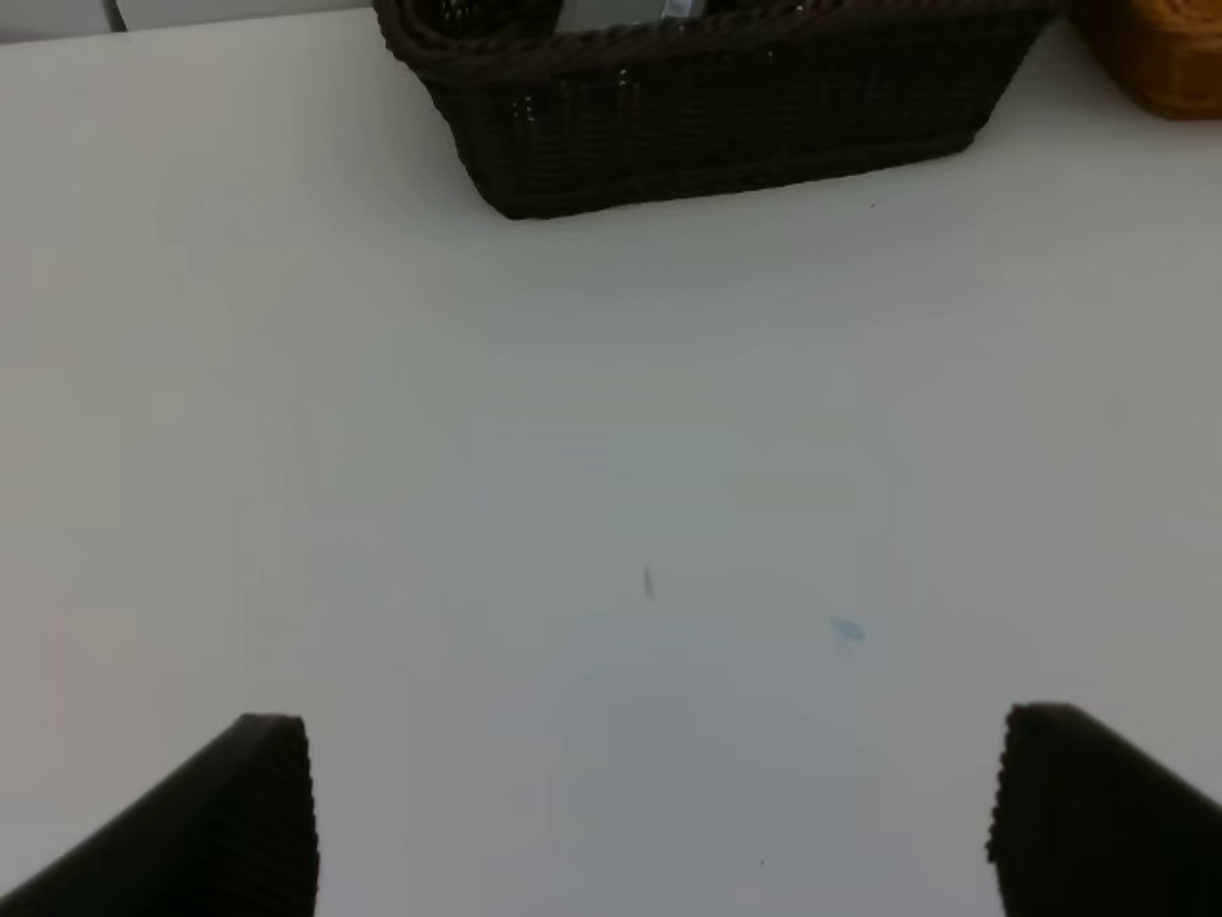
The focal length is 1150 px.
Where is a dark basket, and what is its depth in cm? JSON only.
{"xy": [757, 94], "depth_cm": 50.9}
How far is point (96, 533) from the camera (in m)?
0.453
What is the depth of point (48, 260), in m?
0.550
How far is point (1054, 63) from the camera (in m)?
0.654
